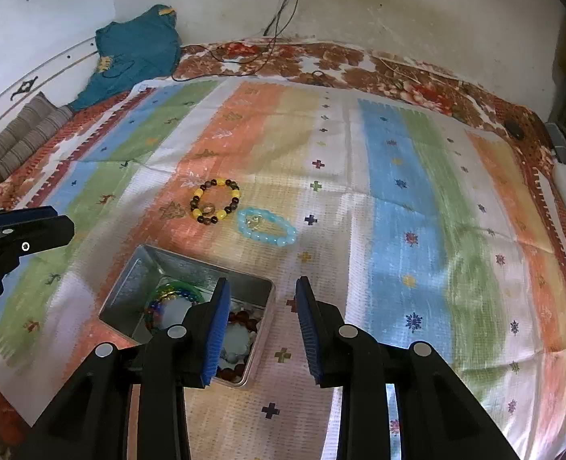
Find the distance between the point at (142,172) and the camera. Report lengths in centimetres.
approx. 36.5 centimetres

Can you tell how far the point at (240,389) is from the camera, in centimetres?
approx. 19.1 centimetres

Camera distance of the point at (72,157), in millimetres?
approx. 415 millimetres

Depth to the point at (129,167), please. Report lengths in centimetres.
approx. 37.3 centimetres

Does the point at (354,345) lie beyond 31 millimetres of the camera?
yes

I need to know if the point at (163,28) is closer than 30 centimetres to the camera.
no

